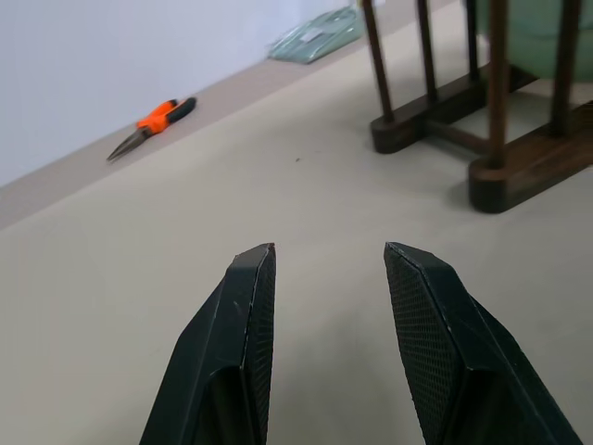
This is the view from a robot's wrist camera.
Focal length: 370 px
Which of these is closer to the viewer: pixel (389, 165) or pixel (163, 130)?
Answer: pixel (389, 165)
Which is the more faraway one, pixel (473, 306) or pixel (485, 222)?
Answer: pixel (485, 222)
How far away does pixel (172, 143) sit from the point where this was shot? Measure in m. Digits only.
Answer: 0.431
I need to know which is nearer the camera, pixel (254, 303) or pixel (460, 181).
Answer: pixel (254, 303)
